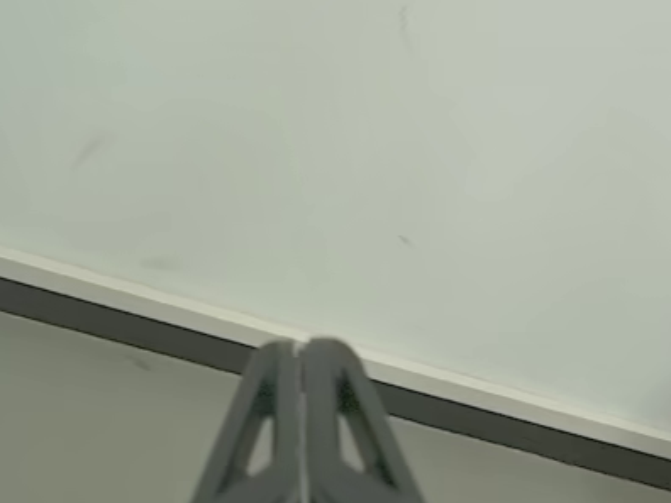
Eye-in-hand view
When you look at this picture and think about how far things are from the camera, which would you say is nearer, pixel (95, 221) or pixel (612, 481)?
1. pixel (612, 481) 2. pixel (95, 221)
2
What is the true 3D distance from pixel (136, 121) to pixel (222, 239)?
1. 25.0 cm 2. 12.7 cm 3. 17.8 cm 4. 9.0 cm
2
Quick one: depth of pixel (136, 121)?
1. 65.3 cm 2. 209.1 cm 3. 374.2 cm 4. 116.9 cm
1
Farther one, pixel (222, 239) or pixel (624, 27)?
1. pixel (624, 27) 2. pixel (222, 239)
2
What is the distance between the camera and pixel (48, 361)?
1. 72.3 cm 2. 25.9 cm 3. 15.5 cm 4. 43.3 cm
1
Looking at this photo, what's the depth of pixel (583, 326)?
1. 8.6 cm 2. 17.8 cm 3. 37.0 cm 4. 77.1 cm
4
